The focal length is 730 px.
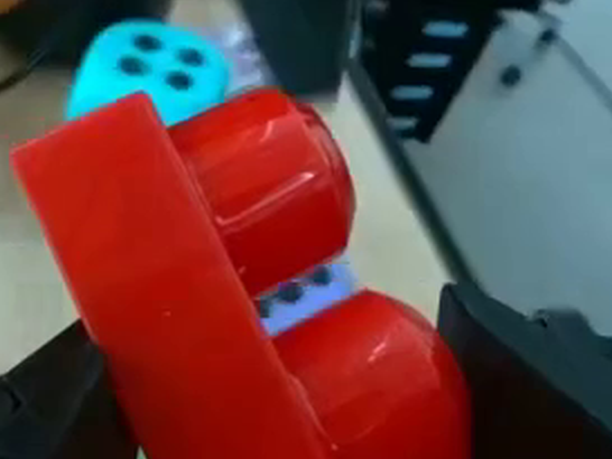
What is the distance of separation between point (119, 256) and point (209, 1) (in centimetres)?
56.8

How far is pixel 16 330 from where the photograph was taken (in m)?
0.349

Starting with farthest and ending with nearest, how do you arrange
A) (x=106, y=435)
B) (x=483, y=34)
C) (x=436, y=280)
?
(x=483, y=34)
(x=436, y=280)
(x=106, y=435)

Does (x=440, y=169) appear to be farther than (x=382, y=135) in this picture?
Yes

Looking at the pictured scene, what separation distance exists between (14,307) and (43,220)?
0.301m

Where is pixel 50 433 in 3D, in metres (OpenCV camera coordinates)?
(-0.023, 0.018, 0.064)

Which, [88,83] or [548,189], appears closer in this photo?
[88,83]

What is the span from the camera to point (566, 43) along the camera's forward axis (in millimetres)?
2707

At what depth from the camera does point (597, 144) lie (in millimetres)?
2306

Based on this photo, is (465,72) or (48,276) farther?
(465,72)

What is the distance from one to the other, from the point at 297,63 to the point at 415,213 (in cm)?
36.1

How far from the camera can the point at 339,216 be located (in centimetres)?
9.4

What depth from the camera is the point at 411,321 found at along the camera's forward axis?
9.2cm

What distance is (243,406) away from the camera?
0.081 m

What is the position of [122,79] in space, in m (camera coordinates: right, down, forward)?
(-0.099, -0.081, 0.380)

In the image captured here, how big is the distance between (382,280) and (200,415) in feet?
1.240

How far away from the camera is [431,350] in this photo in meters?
0.091

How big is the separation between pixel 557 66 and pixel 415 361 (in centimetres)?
268.4

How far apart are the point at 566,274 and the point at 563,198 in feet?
0.963

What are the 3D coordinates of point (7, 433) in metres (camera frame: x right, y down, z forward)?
(-0.026, 0.018, 0.062)

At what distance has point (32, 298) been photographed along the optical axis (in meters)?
0.364

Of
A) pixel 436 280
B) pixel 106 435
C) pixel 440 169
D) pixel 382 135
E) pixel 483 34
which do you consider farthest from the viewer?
pixel 440 169

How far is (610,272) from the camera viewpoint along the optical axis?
1.920m
